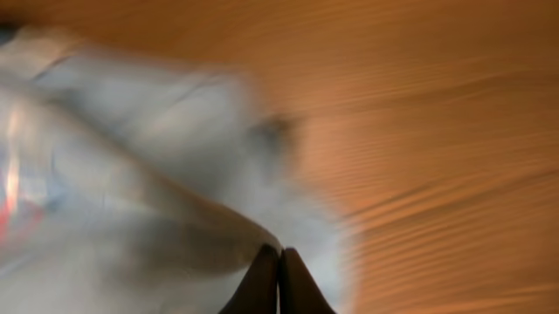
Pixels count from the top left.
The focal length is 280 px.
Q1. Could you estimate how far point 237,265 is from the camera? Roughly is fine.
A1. 11 inches.

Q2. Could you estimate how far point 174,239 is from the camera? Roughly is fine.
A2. 11 inches.

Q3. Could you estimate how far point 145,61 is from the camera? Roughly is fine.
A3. 11 inches.

